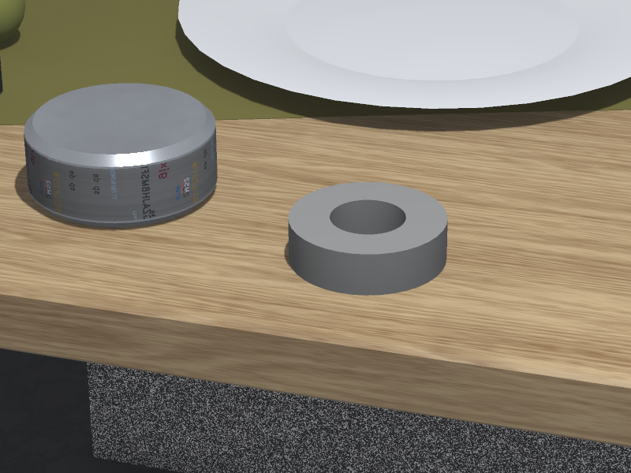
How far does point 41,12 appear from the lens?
113.6cm

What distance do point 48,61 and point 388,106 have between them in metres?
0.183

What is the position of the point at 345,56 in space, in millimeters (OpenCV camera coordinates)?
(15, -92, 1067)

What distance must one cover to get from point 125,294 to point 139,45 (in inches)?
10.53

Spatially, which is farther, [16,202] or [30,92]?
[30,92]

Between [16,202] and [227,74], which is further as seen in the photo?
[227,74]

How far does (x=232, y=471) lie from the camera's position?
2.289m

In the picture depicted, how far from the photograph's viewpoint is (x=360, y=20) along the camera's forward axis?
1110 millimetres

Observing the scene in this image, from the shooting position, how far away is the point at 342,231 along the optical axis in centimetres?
86.3

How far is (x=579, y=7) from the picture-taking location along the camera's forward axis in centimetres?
112.2

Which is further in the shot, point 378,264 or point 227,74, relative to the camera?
point 227,74

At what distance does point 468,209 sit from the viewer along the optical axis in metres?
0.923

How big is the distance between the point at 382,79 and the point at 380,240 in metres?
0.195

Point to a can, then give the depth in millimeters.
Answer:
(121, 154), 893 millimeters

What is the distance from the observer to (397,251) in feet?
2.779

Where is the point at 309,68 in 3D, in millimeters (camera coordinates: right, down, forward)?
(-3, -83, 1037)

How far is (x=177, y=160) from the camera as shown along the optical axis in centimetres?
90.1

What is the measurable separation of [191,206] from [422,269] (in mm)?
118
